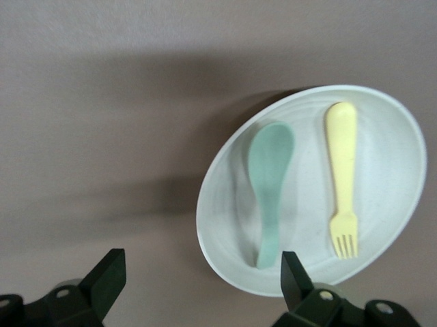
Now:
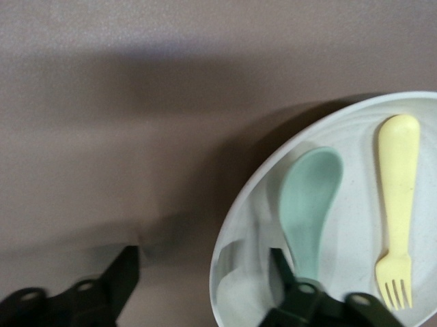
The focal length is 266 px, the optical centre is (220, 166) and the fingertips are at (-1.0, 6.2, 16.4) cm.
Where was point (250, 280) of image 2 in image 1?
[229, 224]
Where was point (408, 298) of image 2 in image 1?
[355, 250]
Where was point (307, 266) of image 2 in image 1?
[271, 218]
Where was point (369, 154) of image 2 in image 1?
[321, 132]
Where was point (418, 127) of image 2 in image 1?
[355, 112]
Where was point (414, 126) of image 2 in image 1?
[351, 111]
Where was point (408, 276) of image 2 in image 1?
[355, 232]
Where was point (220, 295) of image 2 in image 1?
[207, 232]
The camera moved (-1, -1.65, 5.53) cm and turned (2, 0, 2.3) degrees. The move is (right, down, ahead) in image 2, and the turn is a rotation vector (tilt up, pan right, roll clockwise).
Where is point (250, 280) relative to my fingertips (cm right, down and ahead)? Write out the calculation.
In image 1: (229, 224)
Lens distortion: small
Without the rotation = (229, 224) rotated by (-2, 0, -2.3) degrees = (232, 233)
Disparity in y = 233 - 280 = -47 px
Pixels from centre = 233 - 166 = 67 px
Depth = (focal length * move down - pixels from centre * move ahead) / disparity = (266 * (-1.65) - 67 * 5.53) / (-47) = (-438.9 - 370.51) / (-47) = -809.41 / (-47) = 17.2 cm
Right of the camera = (x - centre x) * depth / focal length = (250 - 220) * 17.2 / 266 = 1.9 cm
Down from the camera = (y - centre y) * depth / focal length = (280 - 166) * 17.2 / 266 = 7.4 cm
From the fingertips = (right, down, depth) - fingertips = (1.9, 7.4, 17.2) - (-1.0, 6.2, 16.4) = (2.9, 1.2, 0.8) cm
Between the fingers? maybe
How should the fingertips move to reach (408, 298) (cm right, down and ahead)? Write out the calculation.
In image 1: (355, 250)
Lens distortion: small
Without the rotation = (355, 250) rotated by (-2, 0, -2.3) degrees = (360, 255)
Disparity in x = 360 - 408 = -48 px
Pixels from centre = 360 - 220 = 140 px
Depth = (focal length * move right - pixels from centre * move ahead) / disparity = (266 * (-1) - 140 * 5.53) / (-48) = (-266 - 774.2) / (-48) = -1040.2 / (-48) = 21.7 cm
Right of the camera ≈ 15.5 cm
Down from the camera ≈ 11.0 cm
From the fingertips = (right, down, depth) - fingertips = (15.5, 11.0, 21.7) - (-1.0, 6.2, 16.4) = (16.5, 4.8, 5.3) cm
Between the fingers? no
